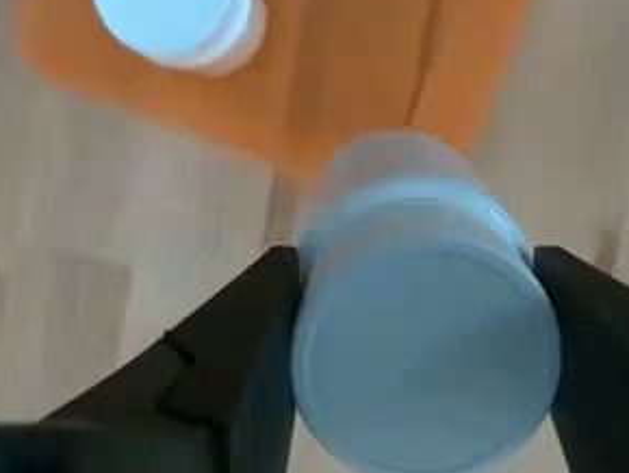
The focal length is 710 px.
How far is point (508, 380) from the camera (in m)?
0.093
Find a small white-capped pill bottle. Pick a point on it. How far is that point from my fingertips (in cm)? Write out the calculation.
Where the fingertips would meet: pixel (433, 289), depth: about 10.9 cm
Small white-capped pill bottle: pixel (424, 337), depth: about 9.2 cm
Ahead = object depth - fingertip depth = 9.2 - 10.9 = -1.7 cm
Right of the fingertips: about -0.3 cm
Down from the fingertips: about 0.4 cm
Total distance = sqrt(ahead^2 + right^2 + down^2) = sqrt((-1.7)^2 + (-0.3)^2 + 0.4^2) = 1.8 cm
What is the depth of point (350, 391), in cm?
9.3
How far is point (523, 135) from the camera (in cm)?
26.3
